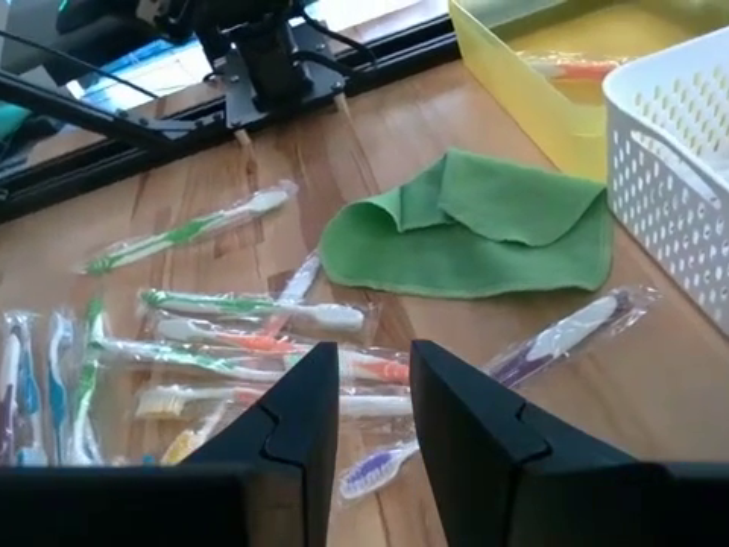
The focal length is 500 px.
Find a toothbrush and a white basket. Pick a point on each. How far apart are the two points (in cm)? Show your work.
Toothbrush: pixel (336, 316), depth: about 30.1 cm
White basket: pixel (708, 101), depth: about 28.0 cm
Difference across the image: about 24.7 cm
Depth difference = 30.1 - 28.0 = 2.1 cm
Total distance = sqrt(difference across the image^2 + depth difference^2) = sqrt(24.7^2 + 2.1^2) = 24.8 cm
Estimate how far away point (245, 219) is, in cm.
41.2
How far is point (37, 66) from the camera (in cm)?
74.5
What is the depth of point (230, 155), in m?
0.492
